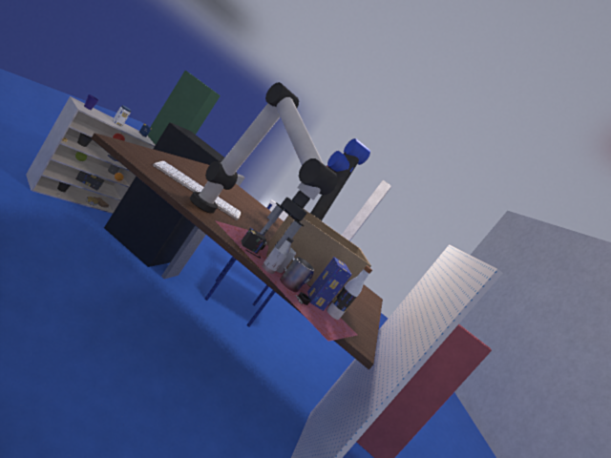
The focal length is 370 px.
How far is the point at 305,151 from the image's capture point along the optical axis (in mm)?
1231

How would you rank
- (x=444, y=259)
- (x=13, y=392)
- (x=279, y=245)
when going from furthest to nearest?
1. (x=444, y=259)
2. (x=13, y=392)
3. (x=279, y=245)

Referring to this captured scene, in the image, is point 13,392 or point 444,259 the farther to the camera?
point 444,259

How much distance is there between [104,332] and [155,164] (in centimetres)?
92.1

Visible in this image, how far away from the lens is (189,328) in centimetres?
234.3

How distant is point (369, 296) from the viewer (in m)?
2.095

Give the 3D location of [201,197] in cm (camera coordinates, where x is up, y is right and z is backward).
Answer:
(13.2, -42.7, -152.1)

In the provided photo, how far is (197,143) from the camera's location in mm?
2533

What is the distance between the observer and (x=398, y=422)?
7.740 ft

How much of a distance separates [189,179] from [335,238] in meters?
0.738

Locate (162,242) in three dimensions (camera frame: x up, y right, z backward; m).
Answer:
(-0.098, -1.011, -2.617)

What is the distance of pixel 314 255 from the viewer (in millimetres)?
1519

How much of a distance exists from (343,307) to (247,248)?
433 millimetres

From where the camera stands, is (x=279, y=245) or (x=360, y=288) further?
(x=360, y=288)

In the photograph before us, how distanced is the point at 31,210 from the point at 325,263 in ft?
6.662

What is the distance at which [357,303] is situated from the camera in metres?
1.786

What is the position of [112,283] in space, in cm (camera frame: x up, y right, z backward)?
(-33.3, -117.3, -224.0)

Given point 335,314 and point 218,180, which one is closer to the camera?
point 335,314

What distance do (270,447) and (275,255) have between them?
1.177m

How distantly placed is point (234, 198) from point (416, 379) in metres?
1.586

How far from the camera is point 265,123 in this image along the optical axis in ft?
4.689

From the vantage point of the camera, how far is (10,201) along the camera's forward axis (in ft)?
7.537

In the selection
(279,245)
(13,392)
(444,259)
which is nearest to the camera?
(279,245)
